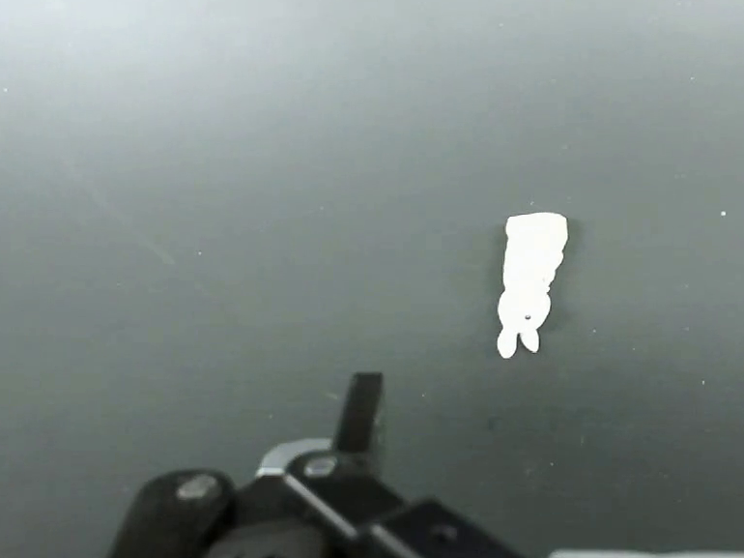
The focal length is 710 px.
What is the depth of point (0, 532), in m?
0.602
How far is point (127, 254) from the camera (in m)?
0.518
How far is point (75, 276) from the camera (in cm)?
52.9
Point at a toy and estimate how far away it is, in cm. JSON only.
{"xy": [534, 256], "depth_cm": 46.6}
